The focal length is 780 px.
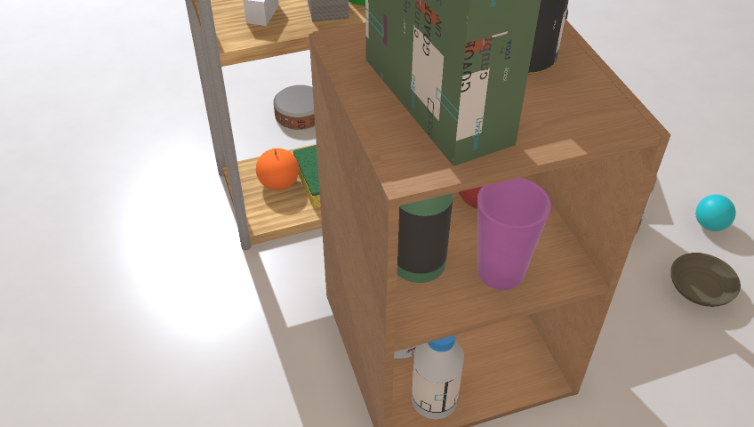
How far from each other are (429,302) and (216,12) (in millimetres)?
443

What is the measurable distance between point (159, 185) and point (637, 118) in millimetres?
774

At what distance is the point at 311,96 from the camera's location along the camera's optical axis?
1.30m

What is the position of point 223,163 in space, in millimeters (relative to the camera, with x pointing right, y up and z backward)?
(-236, 77, -1202)

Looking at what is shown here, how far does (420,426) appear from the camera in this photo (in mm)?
914

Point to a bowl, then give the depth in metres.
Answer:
(705, 279), 1.075 metres

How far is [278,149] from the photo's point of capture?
3.777 ft

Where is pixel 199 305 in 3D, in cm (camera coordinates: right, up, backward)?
(-23.7, -12.3, -104.6)

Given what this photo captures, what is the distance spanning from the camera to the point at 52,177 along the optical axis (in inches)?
47.91

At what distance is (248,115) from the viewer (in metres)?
1.33

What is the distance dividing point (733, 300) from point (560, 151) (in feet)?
1.82

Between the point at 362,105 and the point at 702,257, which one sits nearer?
the point at 362,105

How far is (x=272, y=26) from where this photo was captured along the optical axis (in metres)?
0.93

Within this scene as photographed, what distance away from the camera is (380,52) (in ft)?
2.27

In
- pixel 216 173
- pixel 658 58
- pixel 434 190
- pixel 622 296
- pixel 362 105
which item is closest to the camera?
pixel 434 190

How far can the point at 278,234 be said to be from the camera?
1125 mm

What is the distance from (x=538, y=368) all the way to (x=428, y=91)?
476 millimetres

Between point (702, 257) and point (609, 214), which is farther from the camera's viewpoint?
point (702, 257)

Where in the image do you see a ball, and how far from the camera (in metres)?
(715, 213), 1.108 metres
